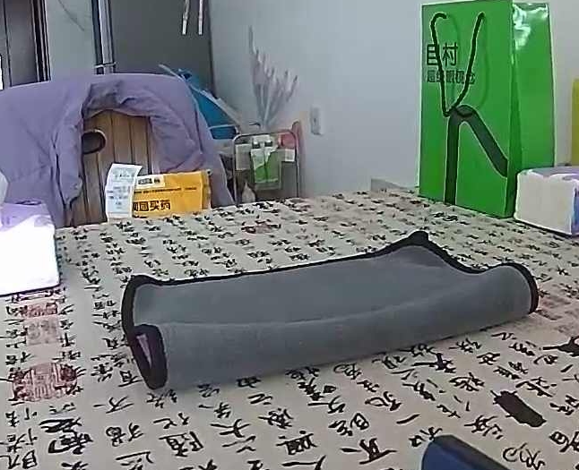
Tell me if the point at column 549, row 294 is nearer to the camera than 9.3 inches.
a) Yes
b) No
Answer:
b
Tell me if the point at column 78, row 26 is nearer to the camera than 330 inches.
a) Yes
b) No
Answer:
a
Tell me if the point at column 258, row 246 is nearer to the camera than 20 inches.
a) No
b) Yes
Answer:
a
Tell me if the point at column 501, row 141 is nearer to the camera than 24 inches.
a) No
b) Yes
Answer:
a
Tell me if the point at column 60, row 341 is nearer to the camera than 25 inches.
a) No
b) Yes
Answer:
b
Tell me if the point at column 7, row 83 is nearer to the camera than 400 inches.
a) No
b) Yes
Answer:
b
